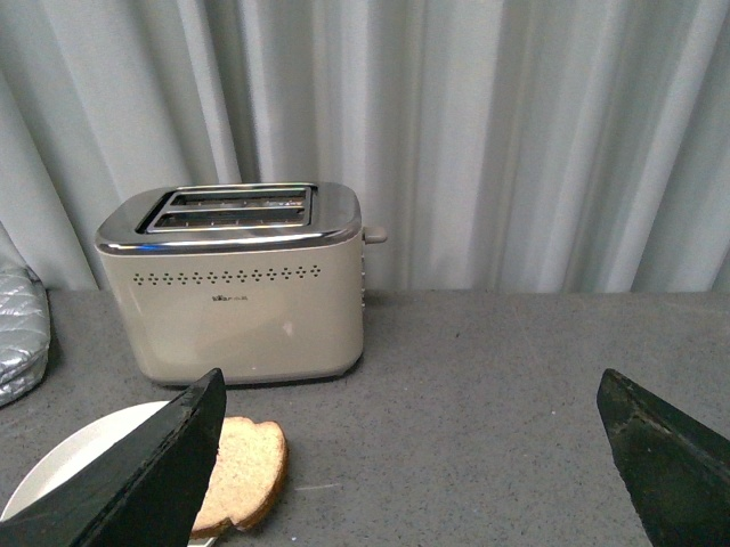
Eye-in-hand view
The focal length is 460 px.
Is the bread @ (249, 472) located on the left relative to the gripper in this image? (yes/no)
Yes.

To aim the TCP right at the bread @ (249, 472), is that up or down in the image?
Down.

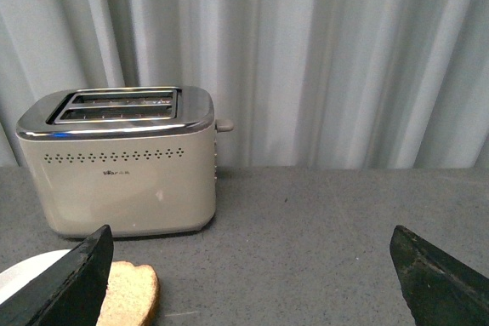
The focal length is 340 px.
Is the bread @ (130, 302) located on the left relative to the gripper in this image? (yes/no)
Yes.

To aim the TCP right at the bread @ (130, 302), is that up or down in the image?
Down.

